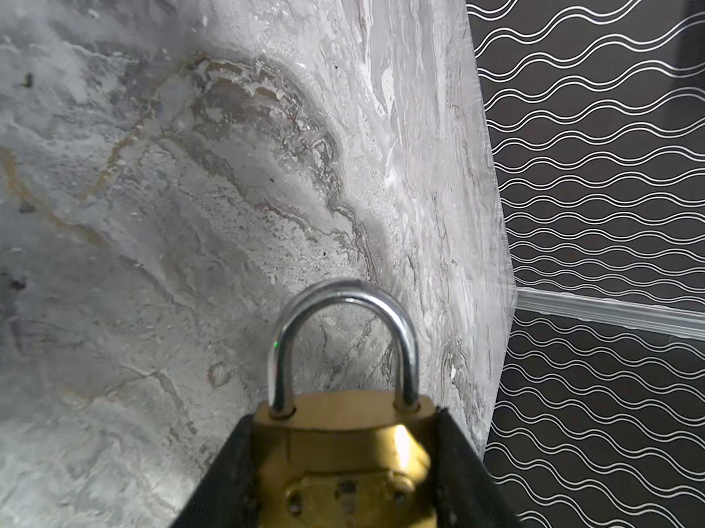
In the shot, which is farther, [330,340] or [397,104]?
[397,104]

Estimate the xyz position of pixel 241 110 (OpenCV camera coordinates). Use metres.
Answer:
(-0.057, -0.073, 0.167)

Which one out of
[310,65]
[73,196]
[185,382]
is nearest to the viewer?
[73,196]

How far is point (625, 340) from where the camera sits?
723 mm

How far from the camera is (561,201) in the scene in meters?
0.61

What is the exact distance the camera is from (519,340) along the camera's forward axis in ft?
2.68

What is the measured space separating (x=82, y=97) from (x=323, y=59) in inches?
5.45

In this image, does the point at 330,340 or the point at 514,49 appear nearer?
the point at 330,340

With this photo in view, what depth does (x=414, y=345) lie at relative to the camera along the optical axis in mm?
86

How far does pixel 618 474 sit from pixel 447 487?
74.9 cm

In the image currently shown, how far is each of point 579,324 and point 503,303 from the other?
0.24 meters

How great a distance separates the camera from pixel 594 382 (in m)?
0.70

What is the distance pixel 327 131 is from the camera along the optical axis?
0.720 ft

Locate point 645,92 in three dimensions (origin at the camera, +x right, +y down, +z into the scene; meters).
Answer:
(0.383, -0.210, 0.430)

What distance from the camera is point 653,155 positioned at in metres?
0.49

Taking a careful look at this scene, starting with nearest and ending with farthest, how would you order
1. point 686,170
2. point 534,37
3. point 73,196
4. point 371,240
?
point 73,196 < point 371,240 < point 534,37 < point 686,170

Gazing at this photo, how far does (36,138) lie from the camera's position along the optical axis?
10.8 cm

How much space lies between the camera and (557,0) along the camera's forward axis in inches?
15.41

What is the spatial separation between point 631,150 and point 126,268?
639mm

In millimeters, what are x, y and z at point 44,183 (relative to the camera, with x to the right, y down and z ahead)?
(-103, -25, 111)

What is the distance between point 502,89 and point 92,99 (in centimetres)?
53.0

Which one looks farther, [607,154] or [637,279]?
[637,279]

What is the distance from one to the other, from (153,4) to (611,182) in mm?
651
